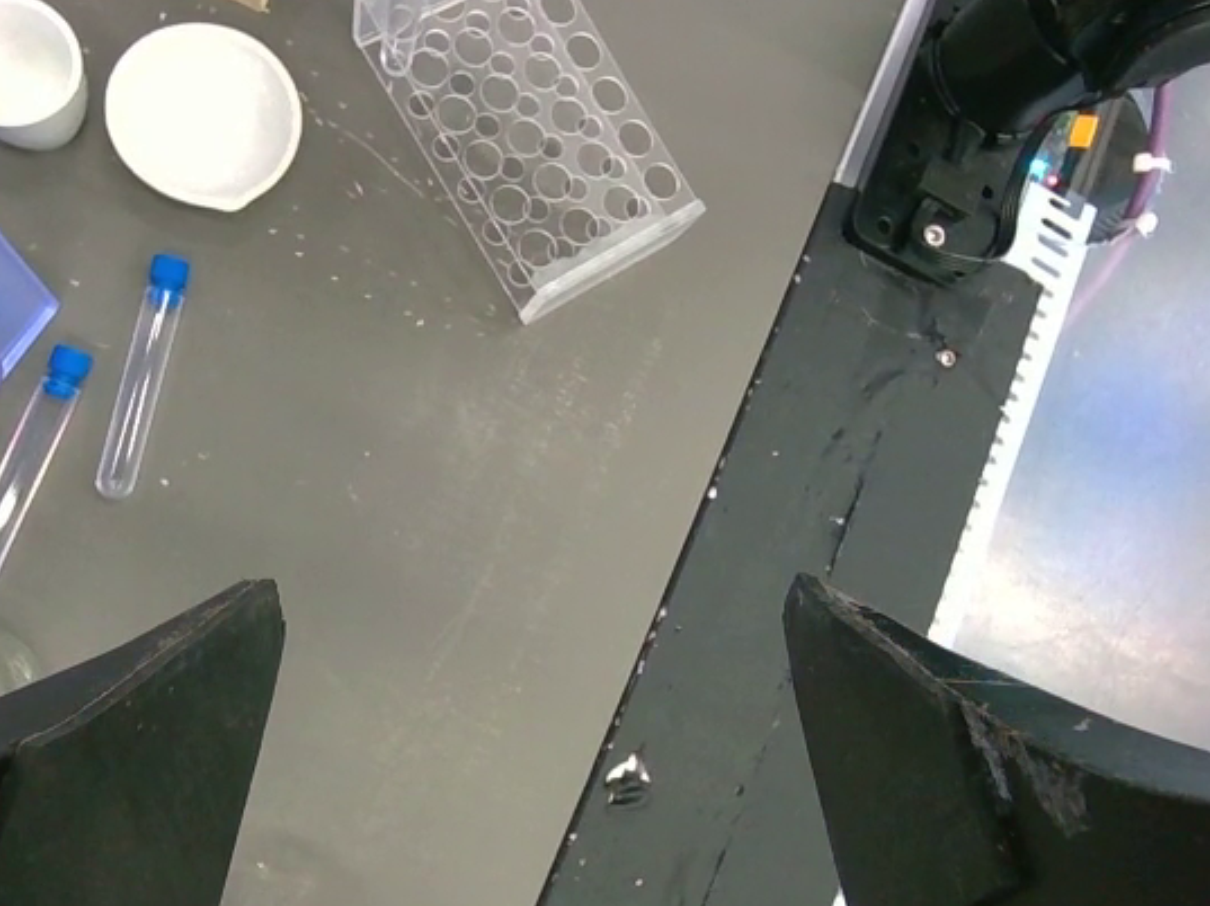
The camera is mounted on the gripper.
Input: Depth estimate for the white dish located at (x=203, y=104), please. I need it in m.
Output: It's 0.315 metres away.
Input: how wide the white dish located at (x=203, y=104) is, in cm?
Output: 6.6 centimetres wide.
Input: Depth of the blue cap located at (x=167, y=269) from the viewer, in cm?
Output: 31.1 centimetres, roughly.
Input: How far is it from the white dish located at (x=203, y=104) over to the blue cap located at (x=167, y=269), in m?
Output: That's roughly 0.061 metres.
